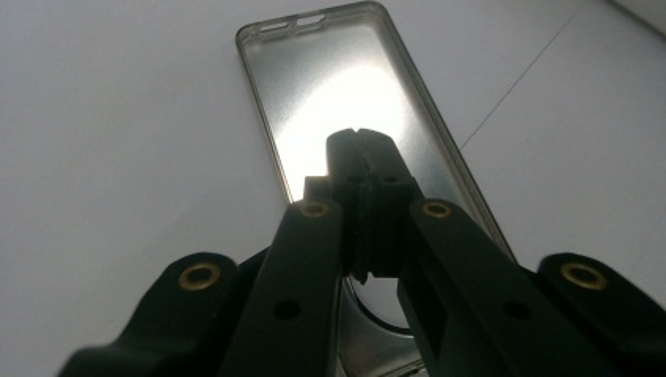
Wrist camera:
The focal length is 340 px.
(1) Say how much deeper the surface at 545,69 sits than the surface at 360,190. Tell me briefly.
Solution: The gap is 95 millimeters.
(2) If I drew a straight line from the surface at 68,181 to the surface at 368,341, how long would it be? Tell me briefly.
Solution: The distance is about 138 millimeters.
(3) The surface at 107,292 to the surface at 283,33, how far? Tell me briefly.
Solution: That's roughly 141 millimeters.
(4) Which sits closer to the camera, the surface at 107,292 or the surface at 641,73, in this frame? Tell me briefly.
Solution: Should be the surface at 107,292.
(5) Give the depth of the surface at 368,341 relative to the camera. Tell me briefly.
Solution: The camera is 128 millimeters from the surface at 368,341.
